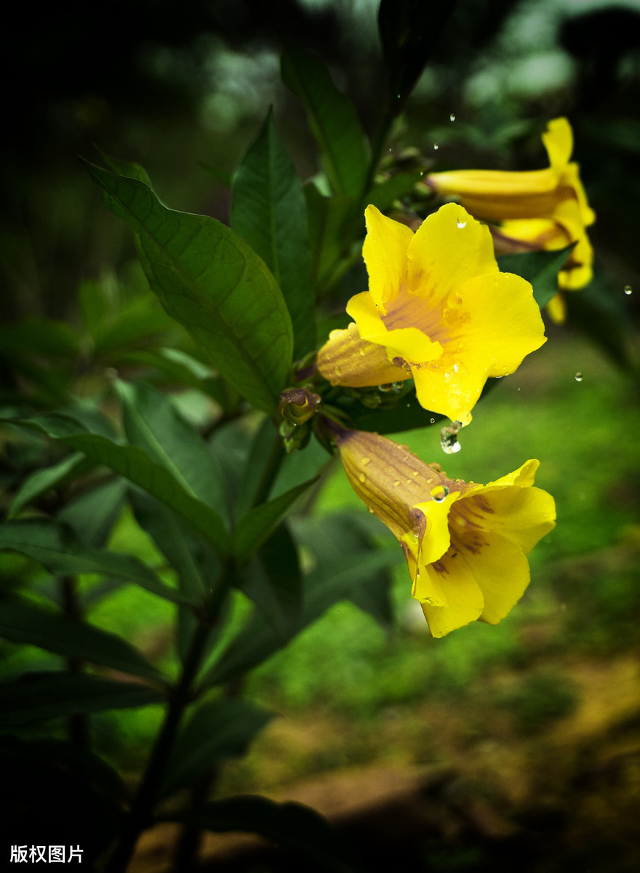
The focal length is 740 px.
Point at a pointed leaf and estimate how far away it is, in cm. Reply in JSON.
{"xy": [209, 289], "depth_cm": 17.0}
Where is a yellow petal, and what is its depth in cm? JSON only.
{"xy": [385, 254], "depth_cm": 15.8}
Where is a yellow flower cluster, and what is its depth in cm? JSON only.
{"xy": [449, 371], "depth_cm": 16.2}
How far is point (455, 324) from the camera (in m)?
0.168
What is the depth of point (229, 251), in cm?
16.5
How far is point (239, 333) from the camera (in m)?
0.179
